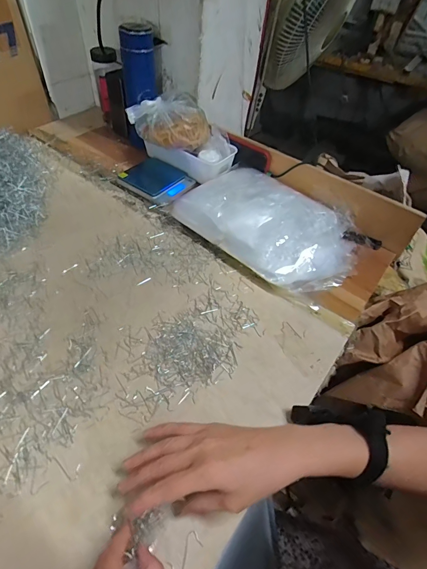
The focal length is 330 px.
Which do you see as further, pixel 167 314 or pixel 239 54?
pixel 239 54

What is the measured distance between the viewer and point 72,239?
549mm

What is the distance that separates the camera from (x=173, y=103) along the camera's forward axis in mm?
608

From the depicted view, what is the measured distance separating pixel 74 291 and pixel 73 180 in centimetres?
28.5

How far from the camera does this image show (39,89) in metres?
0.738

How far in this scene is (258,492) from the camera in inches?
10.96

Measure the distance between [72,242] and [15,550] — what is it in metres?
0.399

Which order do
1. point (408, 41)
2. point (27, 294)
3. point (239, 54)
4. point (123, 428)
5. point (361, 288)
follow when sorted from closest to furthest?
point (123, 428) < point (27, 294) < point (361, 288) < point (239, 54) < point (408, 41)

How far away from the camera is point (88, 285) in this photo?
49.5 centimetres

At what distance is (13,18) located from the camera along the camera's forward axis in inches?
24.82

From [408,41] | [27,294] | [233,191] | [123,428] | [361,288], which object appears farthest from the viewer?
[408,41]

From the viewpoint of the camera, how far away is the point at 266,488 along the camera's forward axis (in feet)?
0.921

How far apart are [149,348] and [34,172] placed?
0.428m

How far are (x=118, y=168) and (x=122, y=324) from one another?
0.383 metres

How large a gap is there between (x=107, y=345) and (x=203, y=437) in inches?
7.44

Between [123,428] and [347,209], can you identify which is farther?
[347,209]

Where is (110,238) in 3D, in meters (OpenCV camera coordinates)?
(-0.175, -0.077, 0.560)

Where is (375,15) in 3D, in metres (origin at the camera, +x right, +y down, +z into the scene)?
(0.725, -1.204, 1.481)

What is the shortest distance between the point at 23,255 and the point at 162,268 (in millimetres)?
217

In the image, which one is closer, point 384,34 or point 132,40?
point 132,40

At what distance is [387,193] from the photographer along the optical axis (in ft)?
3.150

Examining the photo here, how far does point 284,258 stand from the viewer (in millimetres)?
506

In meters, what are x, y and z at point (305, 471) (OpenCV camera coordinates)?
(0.082, 0.166, 0.295)
